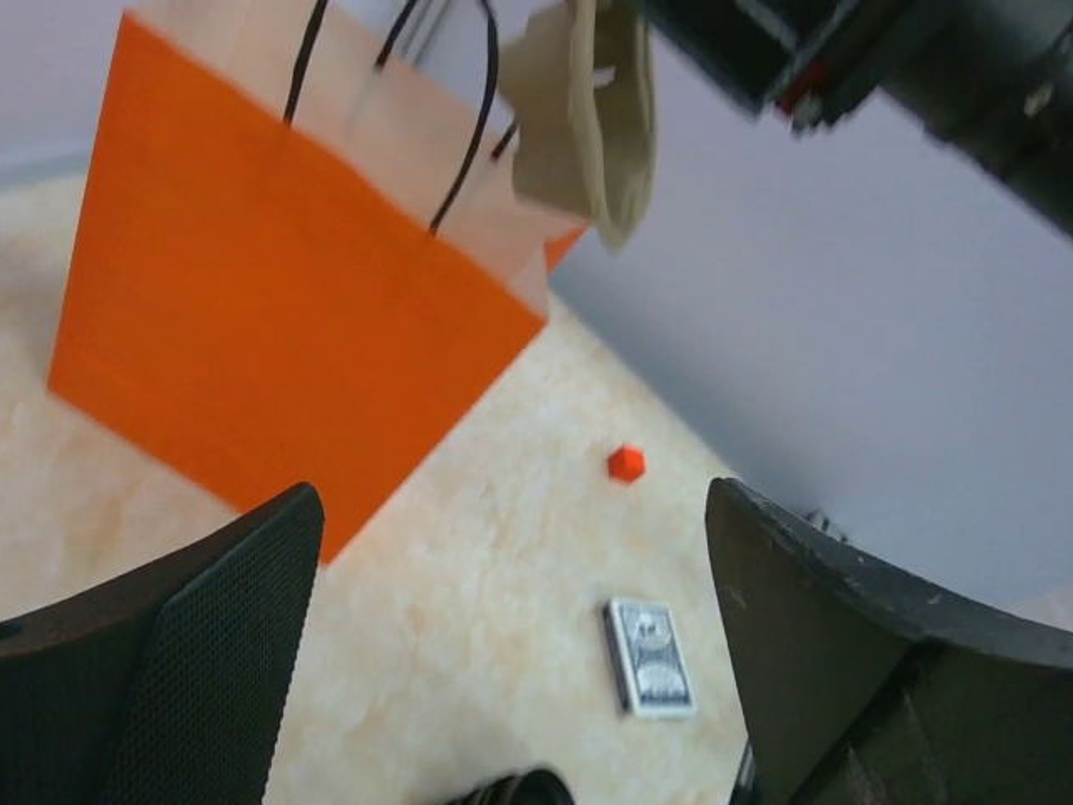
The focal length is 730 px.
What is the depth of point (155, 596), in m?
0.087
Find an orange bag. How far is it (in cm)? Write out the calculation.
Pixel: (290, 331)
Edges: (97, 138), (486, 385)
Size in pixels = √((486 - 97)² + (385 - 138)²) = 461 px
True size ≈ 20.7 cm
Depth = focal length · true size / size in pixels = 730 · 20.7 / 461 = 32.8 cm
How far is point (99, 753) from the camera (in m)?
0.069
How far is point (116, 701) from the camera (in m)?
0.072
